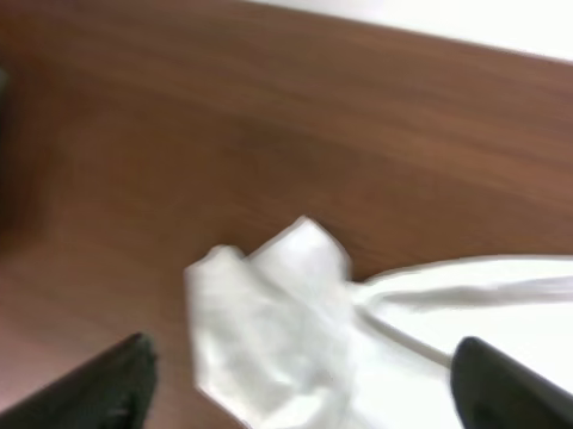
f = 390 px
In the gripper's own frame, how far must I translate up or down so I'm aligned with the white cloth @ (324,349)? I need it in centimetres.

down: 15.1

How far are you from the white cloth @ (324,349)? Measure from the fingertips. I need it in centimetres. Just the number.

21.9

